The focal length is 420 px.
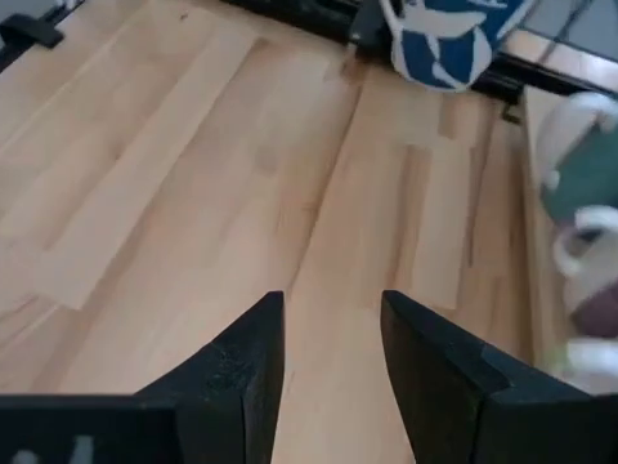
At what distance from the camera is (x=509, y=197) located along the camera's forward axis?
0.43m

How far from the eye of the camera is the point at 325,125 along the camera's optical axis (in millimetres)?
440

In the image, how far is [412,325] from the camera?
8.4 cm

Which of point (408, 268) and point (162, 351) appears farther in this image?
point (408, 268)

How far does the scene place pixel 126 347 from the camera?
28.7 cm

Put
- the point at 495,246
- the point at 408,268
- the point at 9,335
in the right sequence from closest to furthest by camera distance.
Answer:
the point at 9,335
the point at 408,268
the point at 495,246

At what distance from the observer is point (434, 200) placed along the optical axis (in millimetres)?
414

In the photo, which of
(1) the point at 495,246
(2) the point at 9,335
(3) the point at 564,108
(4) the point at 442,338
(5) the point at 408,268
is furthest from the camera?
(1) the point at 495,246

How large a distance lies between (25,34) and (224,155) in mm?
250

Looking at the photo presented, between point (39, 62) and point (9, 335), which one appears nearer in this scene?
point (9, 335)

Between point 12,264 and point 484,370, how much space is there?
0.34m

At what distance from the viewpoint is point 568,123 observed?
31.7cm

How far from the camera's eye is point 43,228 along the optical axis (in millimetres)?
321

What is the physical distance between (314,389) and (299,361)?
2.3 centimetres

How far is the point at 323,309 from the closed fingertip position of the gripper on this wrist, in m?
0.23

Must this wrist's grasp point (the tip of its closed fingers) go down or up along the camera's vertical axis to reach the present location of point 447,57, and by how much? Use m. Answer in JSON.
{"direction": "up", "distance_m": 0.134}

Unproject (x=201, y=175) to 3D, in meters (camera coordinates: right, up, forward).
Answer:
(-0.098, 0.051, 0.376)

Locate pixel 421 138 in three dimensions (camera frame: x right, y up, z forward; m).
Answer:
(0.123, 0.102, 0.458)

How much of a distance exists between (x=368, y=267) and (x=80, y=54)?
1.210 ft

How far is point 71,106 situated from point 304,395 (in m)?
0.34

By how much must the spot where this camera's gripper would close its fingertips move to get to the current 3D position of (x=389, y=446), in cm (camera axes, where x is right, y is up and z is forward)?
(4.8, -13.0, 17.8)

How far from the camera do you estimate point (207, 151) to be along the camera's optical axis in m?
0.39

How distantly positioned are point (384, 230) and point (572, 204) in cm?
15.4

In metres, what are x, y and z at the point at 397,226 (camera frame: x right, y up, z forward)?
(0.082, 0.005, 0.388)

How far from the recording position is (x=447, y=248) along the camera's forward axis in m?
0.39

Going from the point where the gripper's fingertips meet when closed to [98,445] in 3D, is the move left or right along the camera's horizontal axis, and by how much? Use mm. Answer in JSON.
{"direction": "left", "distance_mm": 26}

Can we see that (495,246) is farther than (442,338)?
Yes
